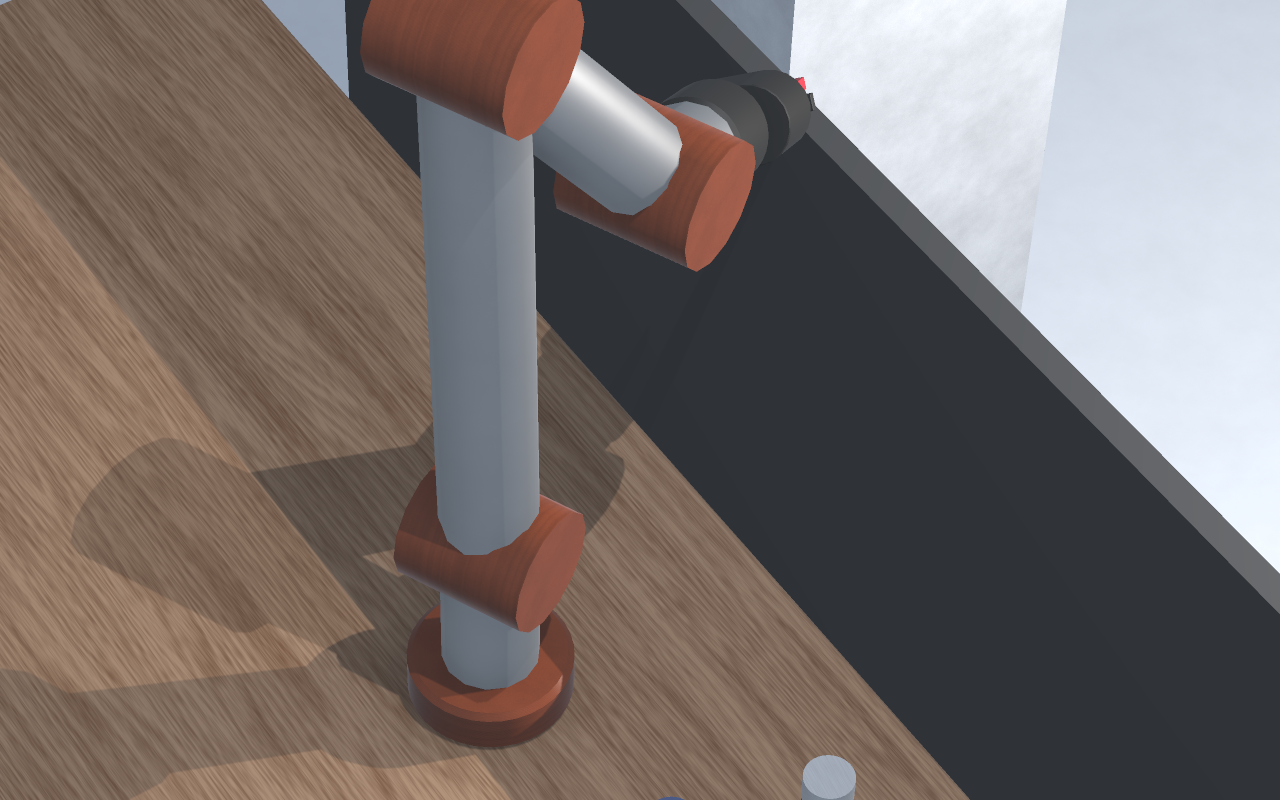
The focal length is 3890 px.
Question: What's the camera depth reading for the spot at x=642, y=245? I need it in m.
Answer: 2.25

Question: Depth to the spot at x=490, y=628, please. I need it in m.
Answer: 2.41

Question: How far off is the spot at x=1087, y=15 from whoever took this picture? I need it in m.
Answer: 4.15

